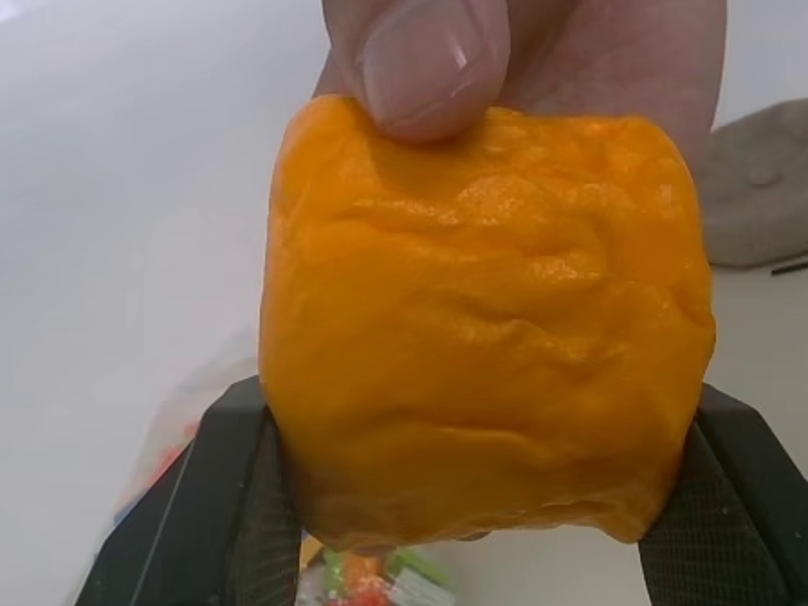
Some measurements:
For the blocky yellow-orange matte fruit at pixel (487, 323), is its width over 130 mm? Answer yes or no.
no
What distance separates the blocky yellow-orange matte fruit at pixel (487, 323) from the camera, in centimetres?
7.5 cm
